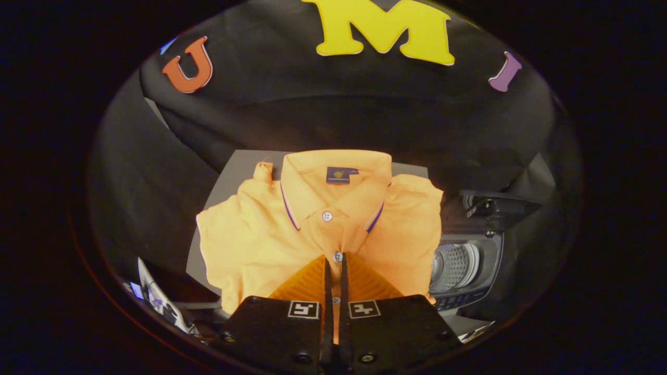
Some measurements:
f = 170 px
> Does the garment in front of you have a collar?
Yes, the orange shirt has a collar.
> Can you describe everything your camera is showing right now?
My two gripper fingers are in front of a light orange polo shirt laid out on a grey surface. Behind it is a dark backdrop with large letters reading U, M and I in red, yellow and purple. The view is round, with black corners.
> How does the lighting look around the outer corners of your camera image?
Very dark, almost black
> The spot at 379,227 nearer to the lens than the spot at 291,69? Yes or no?
Yes
> For this image, determine the depth of the spot at 281,244. (Unit: inches) A rough figure will do.
6
> Quick one: depth of the point @ 245,161 in inches? A rough figure will do.
10
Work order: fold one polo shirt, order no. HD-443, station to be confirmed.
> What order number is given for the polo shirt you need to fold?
HD-443
